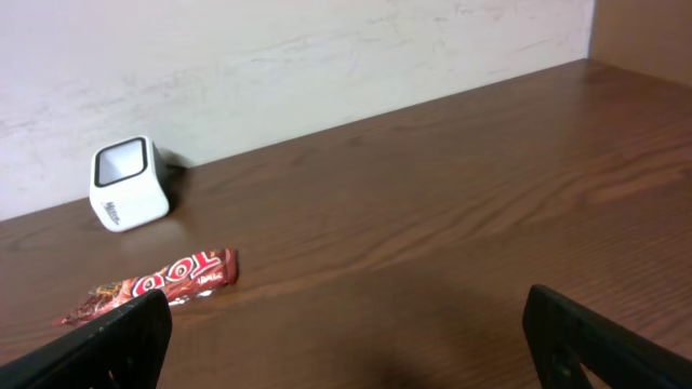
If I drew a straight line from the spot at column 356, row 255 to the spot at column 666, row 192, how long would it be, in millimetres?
287

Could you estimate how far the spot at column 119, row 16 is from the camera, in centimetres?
47

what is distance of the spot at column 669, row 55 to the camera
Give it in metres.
0.48

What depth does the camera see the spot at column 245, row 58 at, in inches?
21

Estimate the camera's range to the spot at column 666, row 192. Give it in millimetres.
314

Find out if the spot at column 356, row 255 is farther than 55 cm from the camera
nope

